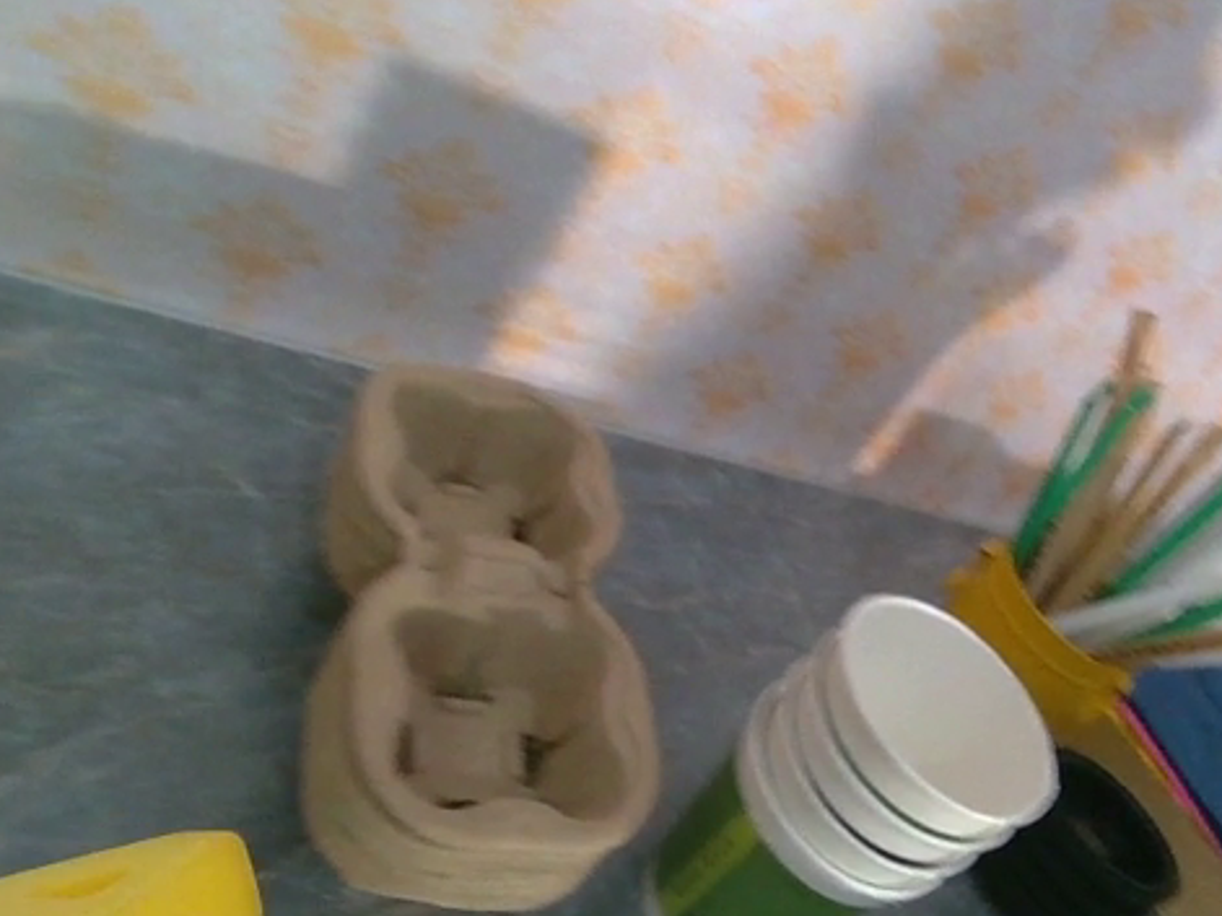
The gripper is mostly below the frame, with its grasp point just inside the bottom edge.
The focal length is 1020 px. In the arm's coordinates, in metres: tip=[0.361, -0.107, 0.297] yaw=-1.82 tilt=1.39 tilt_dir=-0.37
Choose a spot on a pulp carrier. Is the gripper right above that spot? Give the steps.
Pulp carrier: pixel (468, 652)
Where the gripper would land: below the picture
Offset right in the picture ~ 0.016 m
Offset up in the picture ~ 0.202 m
Picture right, in the arm's axes = (cos(yaw), sin(yaw)) = (cos(-1.82), sin(-1.82)) = (-0.247, -0.969)
Picture up, in the arm's axes = (-sin(yaw), cos(yaw)) = (0.969, -0.247)
Move = offset right * picture right + offset up * picture up = 0.016 * (-0.247, -0.969) + 0.202 * (0.969, -0.247) = (0.192, -0.065) m
Target = tip + move = (0.361, -0.107) + (0.192, -0.065) = (0.553, -0.172) m
Length of the move = sqrt(0.192**2 + (-0.065)**2) = 0.203 m
Lined up (within 0.02 m)? 0.203 >= 0.02, so no
